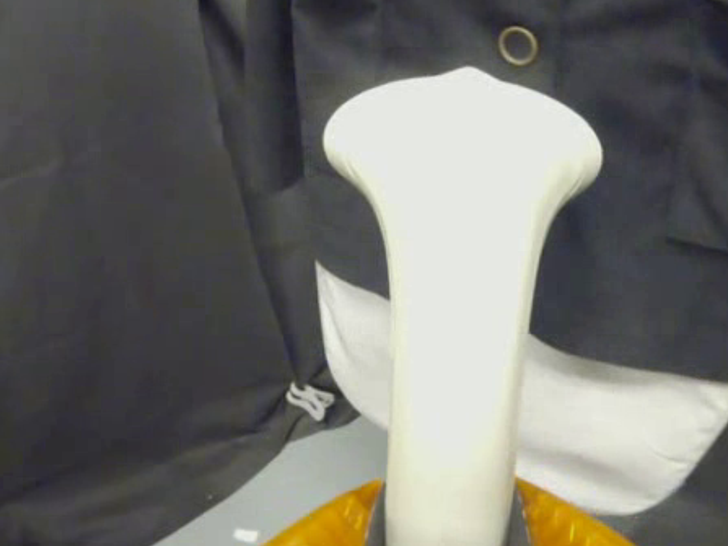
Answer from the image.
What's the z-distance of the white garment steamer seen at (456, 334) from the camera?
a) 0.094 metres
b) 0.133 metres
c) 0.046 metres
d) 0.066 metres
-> b
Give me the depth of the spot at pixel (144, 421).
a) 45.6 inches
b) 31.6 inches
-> a
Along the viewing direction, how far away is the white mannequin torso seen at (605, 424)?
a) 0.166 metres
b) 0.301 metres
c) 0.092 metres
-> b
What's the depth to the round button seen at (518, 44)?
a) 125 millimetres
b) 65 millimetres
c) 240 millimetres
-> c
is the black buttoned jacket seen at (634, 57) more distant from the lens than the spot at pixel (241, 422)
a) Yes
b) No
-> b
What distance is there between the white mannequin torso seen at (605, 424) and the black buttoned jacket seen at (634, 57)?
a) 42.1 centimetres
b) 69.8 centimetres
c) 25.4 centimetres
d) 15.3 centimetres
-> c
